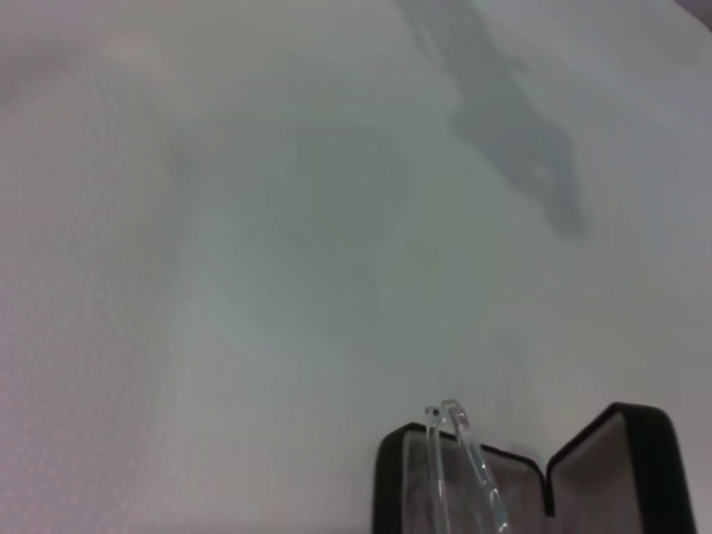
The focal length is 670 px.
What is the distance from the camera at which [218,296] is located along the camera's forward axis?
233 mm

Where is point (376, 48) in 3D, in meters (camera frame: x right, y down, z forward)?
(0.006, -0.110, 0.336)

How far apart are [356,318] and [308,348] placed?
0.082 feet

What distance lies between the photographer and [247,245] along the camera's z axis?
0.818 feet

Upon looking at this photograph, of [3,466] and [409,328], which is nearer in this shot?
[3,466]

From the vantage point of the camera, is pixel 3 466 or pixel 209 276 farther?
pixel 209 276

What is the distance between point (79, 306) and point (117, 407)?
0.033 m

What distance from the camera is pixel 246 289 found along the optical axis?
24.0cm

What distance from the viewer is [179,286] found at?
0.226 meters

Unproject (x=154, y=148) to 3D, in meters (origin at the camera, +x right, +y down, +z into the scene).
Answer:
(-0.076, -0.043, 0.244)

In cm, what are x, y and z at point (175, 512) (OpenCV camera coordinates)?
(-5.3, 6.9, 19.2)

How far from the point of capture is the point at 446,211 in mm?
303

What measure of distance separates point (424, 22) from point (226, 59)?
12.9cm

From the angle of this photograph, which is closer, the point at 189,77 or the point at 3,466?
the point at 3,466

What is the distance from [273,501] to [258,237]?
95mm

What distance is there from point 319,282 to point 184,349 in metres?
0.063

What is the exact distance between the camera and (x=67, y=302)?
202mm

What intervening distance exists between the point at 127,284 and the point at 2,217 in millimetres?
40

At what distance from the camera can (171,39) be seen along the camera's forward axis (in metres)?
0.272

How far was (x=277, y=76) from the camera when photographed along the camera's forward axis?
0.295 metres

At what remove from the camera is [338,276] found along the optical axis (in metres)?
0.266
